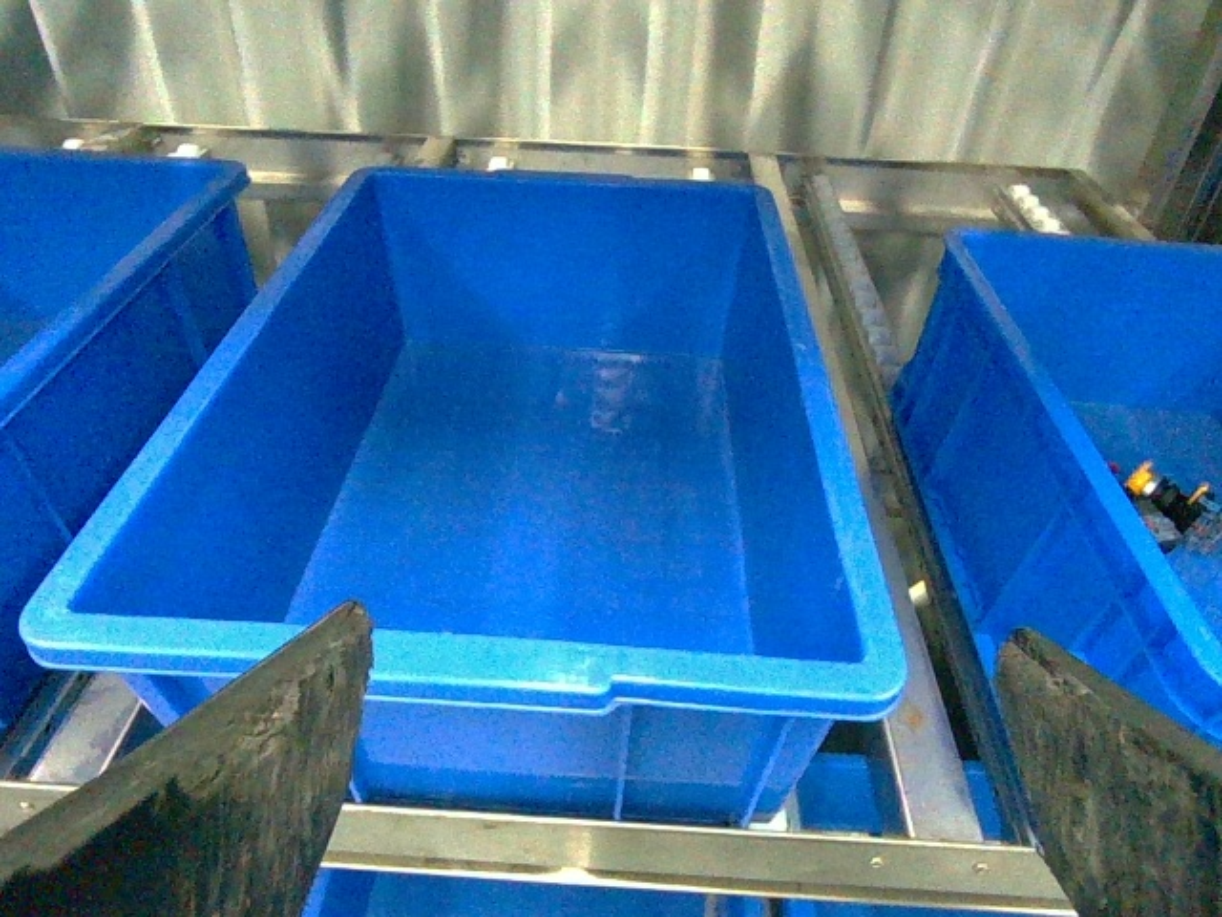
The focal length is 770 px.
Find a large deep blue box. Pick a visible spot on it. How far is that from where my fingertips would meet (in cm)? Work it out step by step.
Where the fingertips would meet: at (677, 630), depth ≈ 10.2 cm
Large deep blue box: at (520, 411), depth ≈ 68.4 cm
Forward = object depth - fingertip depth = 68.4 - 10.2 = 58.2 cm
Right of the fingertips ≈ -9.0 cm
Down from the fingertips ≈ -7.3 cm
Straight-line distance = sqrt(forward^2 + right^2 + down^2) = sqrt(58.2^2 + (-9.0)^2 + (-7.3)^2) = 59.3 cm
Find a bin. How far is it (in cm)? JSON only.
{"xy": [1007, 390], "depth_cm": 49.3}
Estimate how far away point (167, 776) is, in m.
0.067
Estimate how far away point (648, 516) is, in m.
0.585
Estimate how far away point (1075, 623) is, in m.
0.402
